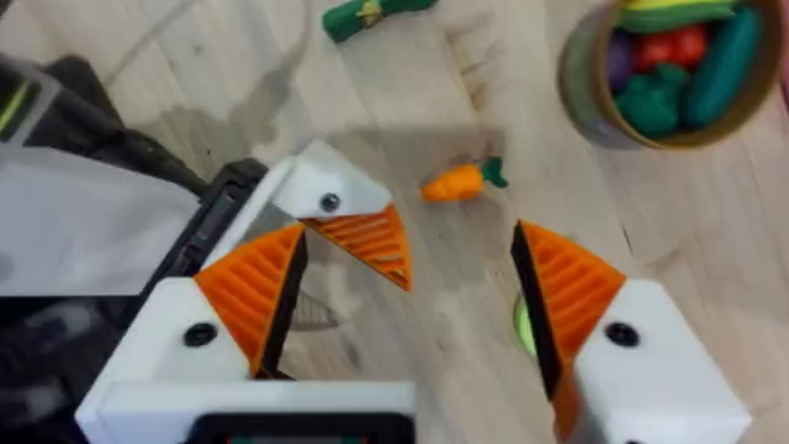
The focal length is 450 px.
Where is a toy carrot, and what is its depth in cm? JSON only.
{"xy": [456, 185], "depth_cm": 39.5}
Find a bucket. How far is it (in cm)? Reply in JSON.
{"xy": [587, 98], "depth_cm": 34.8}
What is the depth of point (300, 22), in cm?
38.9
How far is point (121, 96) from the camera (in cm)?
39.2
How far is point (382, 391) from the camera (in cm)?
11.6
